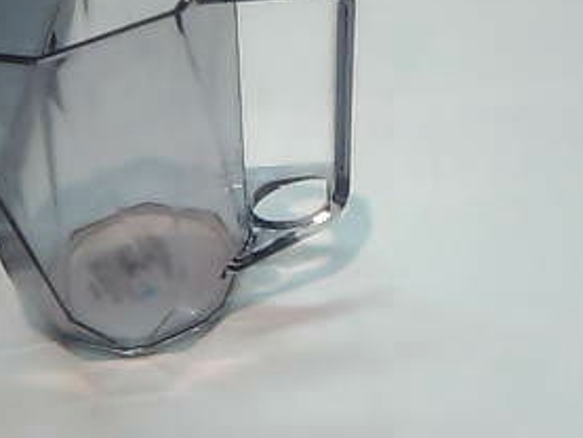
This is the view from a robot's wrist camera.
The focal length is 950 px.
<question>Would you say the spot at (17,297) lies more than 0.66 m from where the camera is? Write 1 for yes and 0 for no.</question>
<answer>0</answer>
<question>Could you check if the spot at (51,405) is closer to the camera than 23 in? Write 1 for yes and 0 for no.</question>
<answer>1</answer>
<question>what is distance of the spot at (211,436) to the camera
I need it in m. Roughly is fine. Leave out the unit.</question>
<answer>0.24</answer>
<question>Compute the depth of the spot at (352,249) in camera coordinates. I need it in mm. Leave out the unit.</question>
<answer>285</answer>
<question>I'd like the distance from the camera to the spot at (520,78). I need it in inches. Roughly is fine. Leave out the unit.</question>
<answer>13</answer>
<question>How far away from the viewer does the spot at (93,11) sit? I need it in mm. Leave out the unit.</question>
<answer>265</answer>
